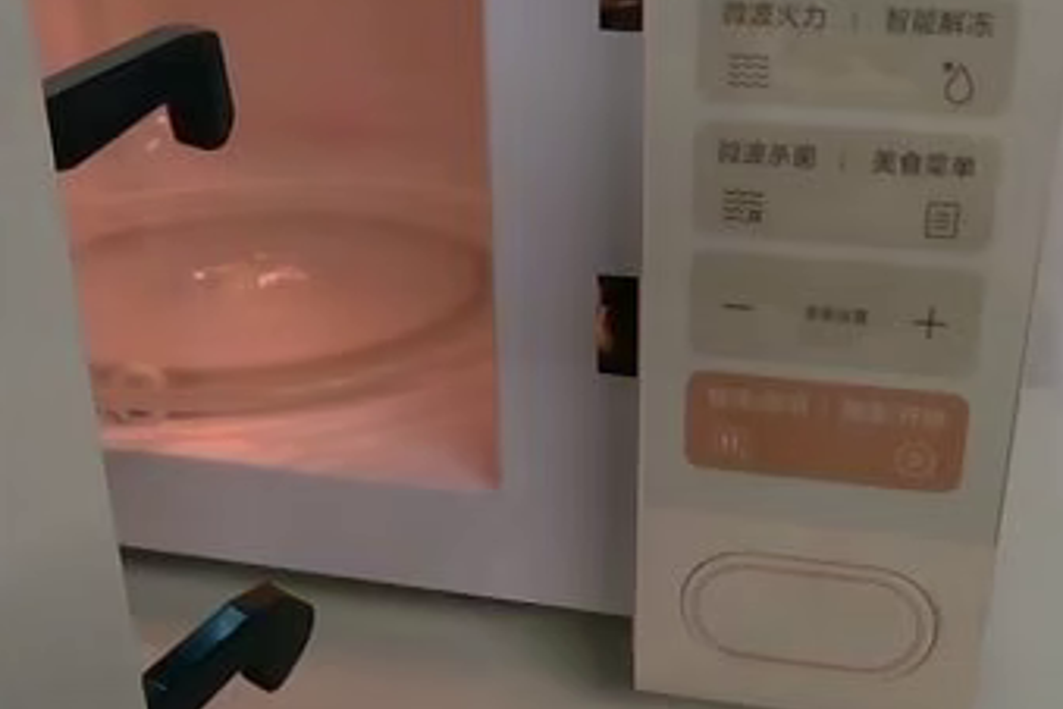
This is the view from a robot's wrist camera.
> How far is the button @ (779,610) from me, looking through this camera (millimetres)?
Depth: 277 mm.
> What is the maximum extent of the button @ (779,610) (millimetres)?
Looks like 55 mm.
